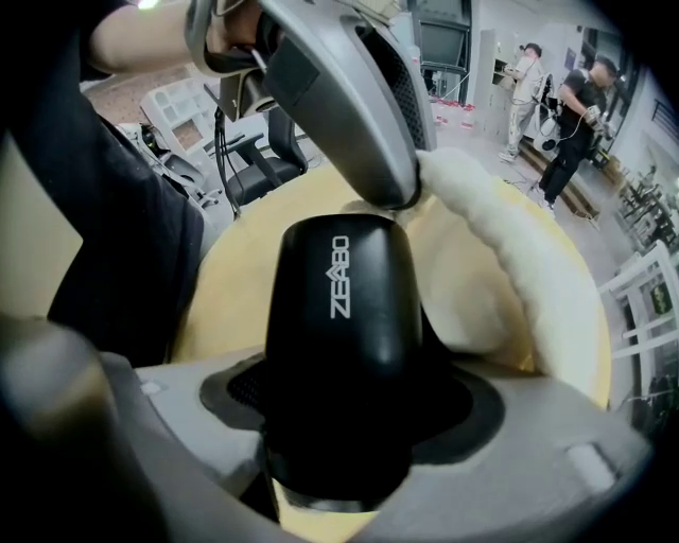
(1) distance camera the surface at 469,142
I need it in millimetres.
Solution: Around 1722 millimetres
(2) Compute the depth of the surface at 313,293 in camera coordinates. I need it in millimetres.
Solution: Around 105 millimetres
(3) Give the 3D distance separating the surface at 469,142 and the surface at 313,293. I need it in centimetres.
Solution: Around 322.2 centimetres
